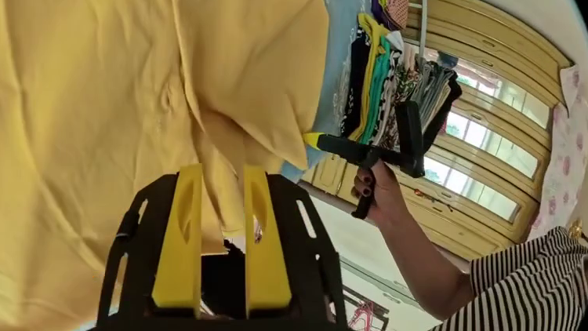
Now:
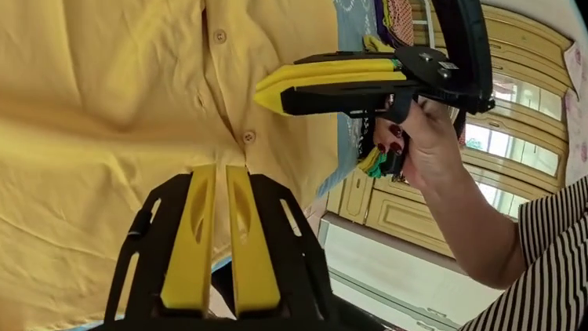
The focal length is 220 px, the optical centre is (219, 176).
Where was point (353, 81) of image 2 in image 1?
moved
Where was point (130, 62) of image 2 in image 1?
[82, 37]
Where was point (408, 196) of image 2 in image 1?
hidden
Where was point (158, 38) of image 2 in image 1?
[119, 5]
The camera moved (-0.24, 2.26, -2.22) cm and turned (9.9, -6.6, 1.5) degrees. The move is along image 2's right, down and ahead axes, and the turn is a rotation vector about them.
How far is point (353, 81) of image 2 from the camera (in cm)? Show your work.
Same point in image 1: it moved, so can't triangulate
Depth ≈ 12.8 cm
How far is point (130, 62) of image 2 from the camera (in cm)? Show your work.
Same point in image 1: (82, 37)
Lens distortion: too large to triangulate
Depth ≈ 12.9 cm
